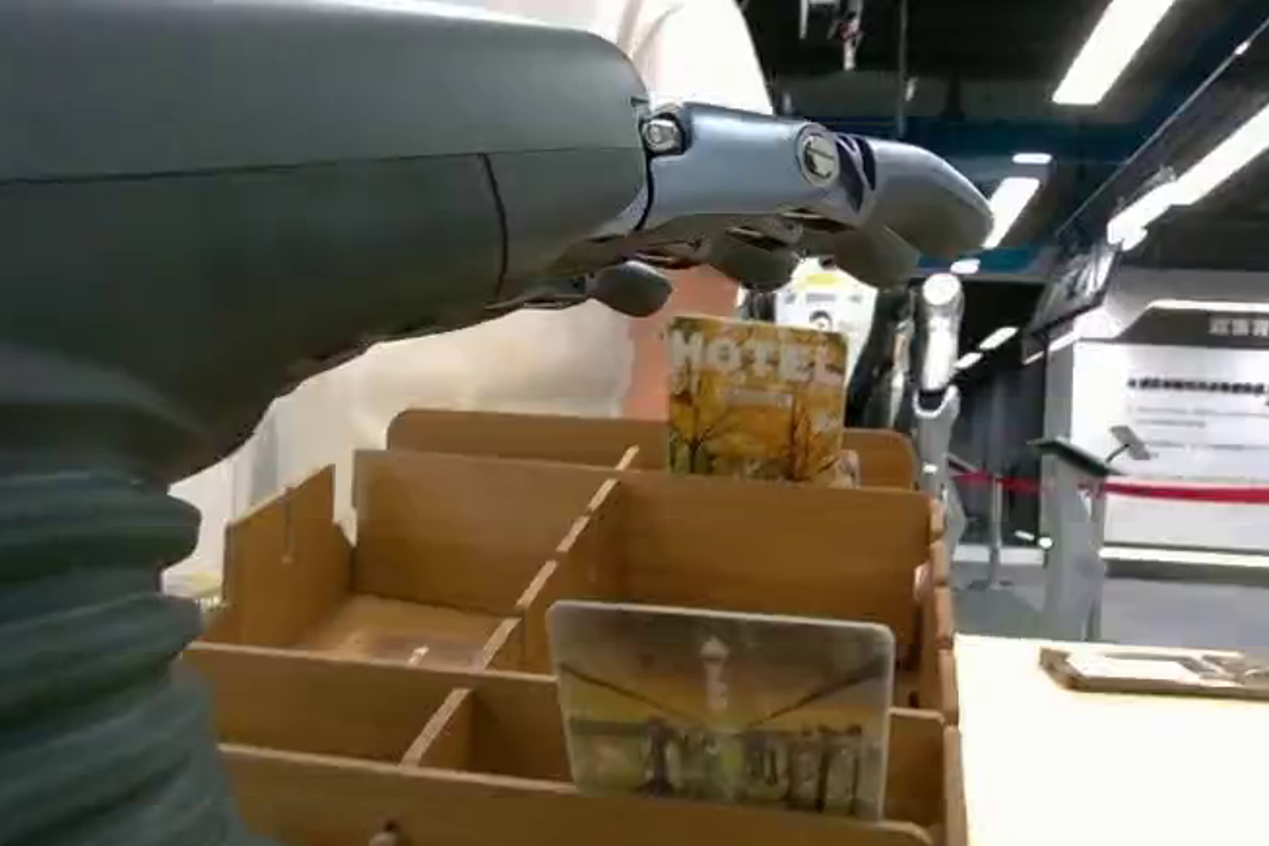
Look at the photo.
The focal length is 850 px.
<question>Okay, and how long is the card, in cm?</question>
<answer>5.4</answer>
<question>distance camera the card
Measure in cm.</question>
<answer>13.3</answer>
